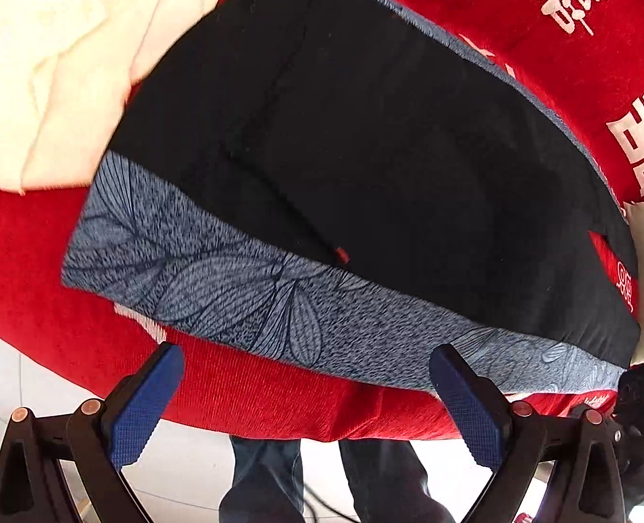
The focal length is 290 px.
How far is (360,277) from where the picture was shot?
147mm

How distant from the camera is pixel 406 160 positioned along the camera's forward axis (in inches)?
6.24

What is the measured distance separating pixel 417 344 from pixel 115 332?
171 mm

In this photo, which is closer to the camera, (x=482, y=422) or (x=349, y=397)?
(x=482, y=422)

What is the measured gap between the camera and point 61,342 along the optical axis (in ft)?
0.41

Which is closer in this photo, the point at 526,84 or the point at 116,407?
the point at 116,407

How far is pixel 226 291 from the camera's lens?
13.5 centimetres

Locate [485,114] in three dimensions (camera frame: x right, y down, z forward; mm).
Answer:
(126, -110, 181)

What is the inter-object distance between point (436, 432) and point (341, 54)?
286mm

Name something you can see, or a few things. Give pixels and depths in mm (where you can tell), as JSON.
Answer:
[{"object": "red cloth", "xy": [39, 296]}, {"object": "grey leaf-print fabric", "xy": [206, 276], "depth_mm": 132}]

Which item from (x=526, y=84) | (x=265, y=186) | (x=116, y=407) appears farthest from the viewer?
(x=526, y=84)

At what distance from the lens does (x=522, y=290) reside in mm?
171

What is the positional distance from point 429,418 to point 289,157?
202 mm

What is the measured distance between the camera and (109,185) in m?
0.11

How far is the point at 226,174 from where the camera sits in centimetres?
13.1

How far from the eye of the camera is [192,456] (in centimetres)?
65.6

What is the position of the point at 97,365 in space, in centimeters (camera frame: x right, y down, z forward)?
(-13.7, 6.5, 13.5)

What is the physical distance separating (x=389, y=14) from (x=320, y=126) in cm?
12.9
